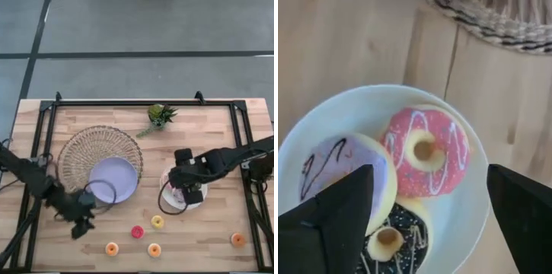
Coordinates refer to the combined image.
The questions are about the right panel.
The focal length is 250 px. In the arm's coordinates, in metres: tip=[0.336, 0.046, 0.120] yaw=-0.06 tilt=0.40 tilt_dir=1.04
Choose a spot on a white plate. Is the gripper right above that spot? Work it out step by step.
White plate: pixel (319, 125)
Going straight down, the gripper lands at: (404, 157)
Gap right in the image ≈ -0.069 m
Gap up in the image ≈ 0.026 m
Image right, in the arm's axes = (cos(yaw), sin(yaw)) = (cos(-0.06), sin(-0.06)) = (0.998, -0.060)
Image up, in the arm's axes = (-sin(yaw), cos(yaw)) = (0.060, 0.998)
Move = gap right * image right + gap up * image up = -0.069 * (0.998, -0.060) + 0.026 * (0.060, 0.998) = (-0.067, 0.030) m
New position = tip + move = (0.336, 0.046) + (-0.067, 0.030) = (0.269, 0.076) m
Distance to move = sqrt((-0.067)^2 + 0.030^2) = 0.073 m
Lined up (within 0.02 m)? 0.073 >= 0.02, so no
